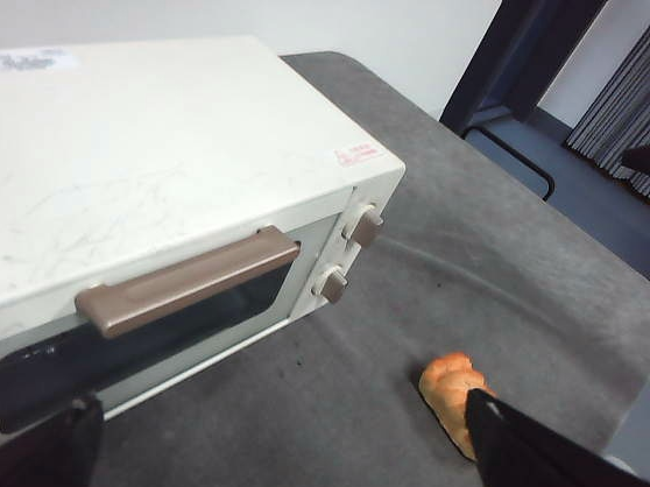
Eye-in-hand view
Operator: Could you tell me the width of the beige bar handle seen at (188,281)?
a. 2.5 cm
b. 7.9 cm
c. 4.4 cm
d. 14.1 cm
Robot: a
